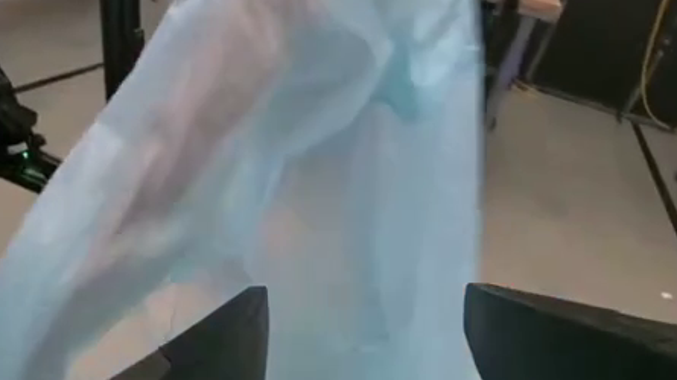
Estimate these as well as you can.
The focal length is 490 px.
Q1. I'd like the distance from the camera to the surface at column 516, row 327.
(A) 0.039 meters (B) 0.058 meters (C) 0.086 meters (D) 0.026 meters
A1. C

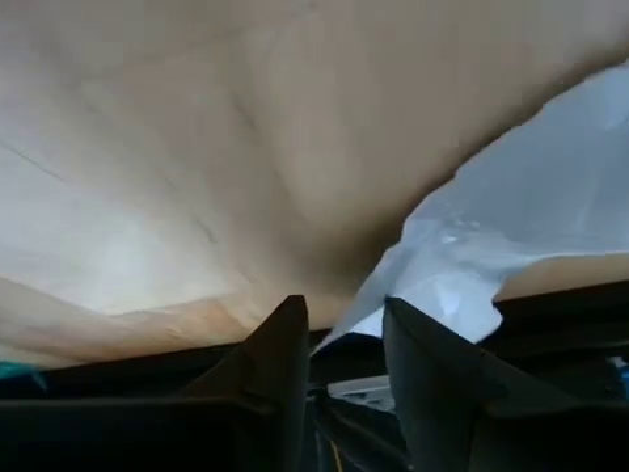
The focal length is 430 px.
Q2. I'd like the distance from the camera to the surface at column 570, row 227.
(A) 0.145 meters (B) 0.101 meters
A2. B

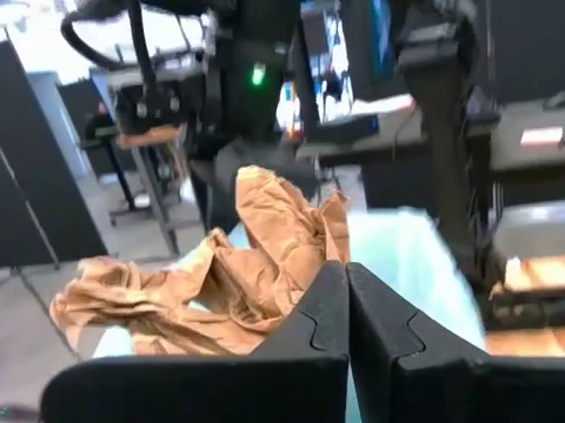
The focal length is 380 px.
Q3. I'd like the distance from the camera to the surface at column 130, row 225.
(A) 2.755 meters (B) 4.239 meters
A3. B

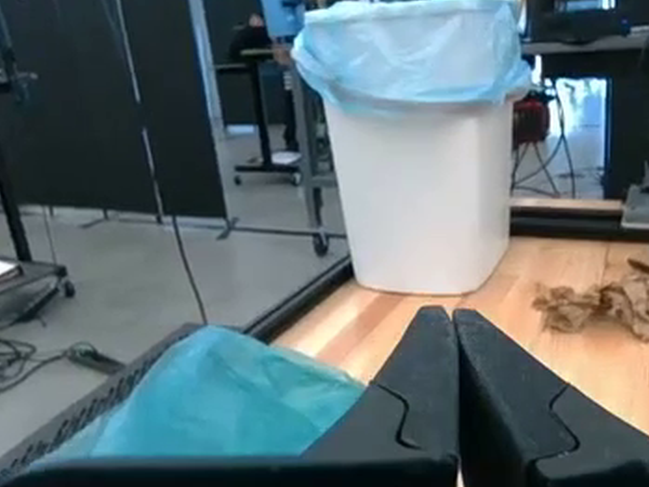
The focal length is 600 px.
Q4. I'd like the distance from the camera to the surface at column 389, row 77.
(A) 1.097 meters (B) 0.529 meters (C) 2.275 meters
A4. B

